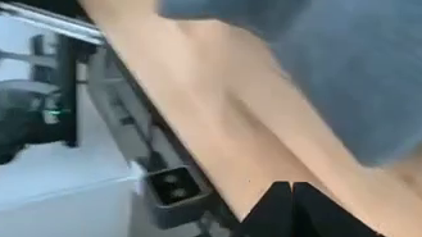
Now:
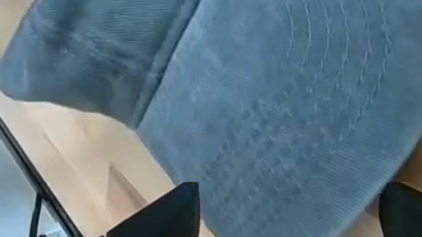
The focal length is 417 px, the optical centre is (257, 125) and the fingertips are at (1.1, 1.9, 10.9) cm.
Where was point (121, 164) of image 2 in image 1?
[238, 86]
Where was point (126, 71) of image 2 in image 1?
out of view
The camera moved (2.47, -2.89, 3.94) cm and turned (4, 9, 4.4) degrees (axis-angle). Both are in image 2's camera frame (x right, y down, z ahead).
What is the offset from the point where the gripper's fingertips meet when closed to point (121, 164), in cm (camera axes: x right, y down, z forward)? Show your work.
Match in image 1: (238, 86)
Lens distortion: small
Corrected for the turn = (238, 86) rotated by (-4, -9, -4.4) degrees = (170, 119)
Shift in x = 170 - 121 = 49 px
Pixels from centre = 170 - 257 = -87 px
Depth = (focal length * move right - pixels from centre * move ahead) / shift = (417 * 2.47 - (-87) * 3.94) / 49 = (1029.99 - (-342.78)) / 49 = 1372.77 / 49 = 28.0 cm
Right of the camera = (x - centre x) * depth / focal length = (121 - 257) * 28.0 / 417 = -9.1 cm
Down from the camera = (y - centre y) * depth / focal length = (164 - 125) * 28.0 / 417 = 2.6 cm
Offset = (right, down, depth) - fingertips = (-9.1, 2.6, 28.0) - (1.1, 1.9, 10.9) = (-10.2, 0.7, 17.1) cm
Between the fingers? no
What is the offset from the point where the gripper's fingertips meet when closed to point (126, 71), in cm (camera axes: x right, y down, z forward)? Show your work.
Match in image 1: out of view, so can't triangulate
Depth by eye ≈ 16.1 cm
Right of the camera = (x - centre x) * depth / focal length = (126 - 257) * 16.1 / 417 = -5.1 cm
Down from the camera = (y - centre y) * depth / focal length = (71 - 125) * 16.1 / 417 = -2.1 cm
Offset = (right, down, depth) - fingertips = (-5.1, -2.1, 16.1) - (1.1, 1.9, 10.9) = (-6.2, -4.0, 5.2) cm
Between the fingers? no
